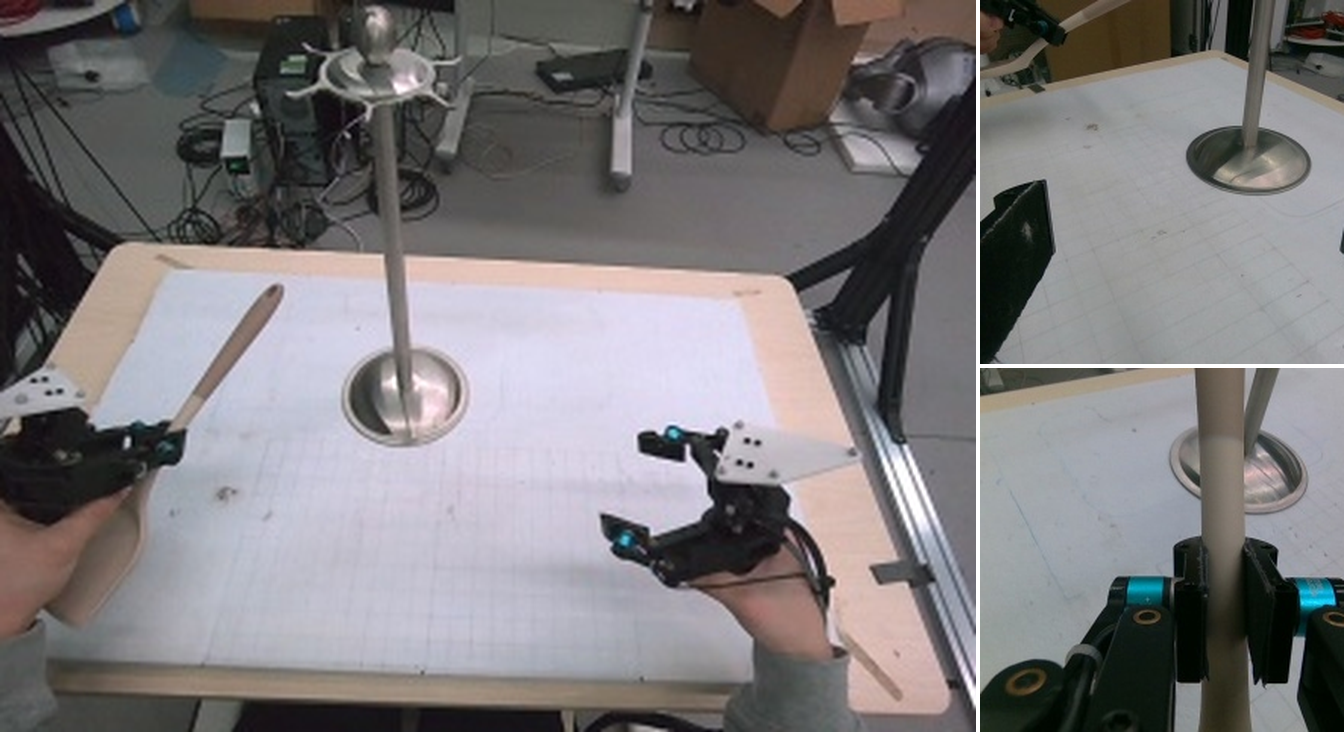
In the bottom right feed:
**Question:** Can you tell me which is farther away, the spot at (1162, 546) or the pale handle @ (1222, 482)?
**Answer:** The spot at (1162, 546)

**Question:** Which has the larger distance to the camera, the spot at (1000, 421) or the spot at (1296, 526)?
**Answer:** The spot at (1000, 421)

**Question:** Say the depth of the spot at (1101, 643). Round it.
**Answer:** 7 centimetres

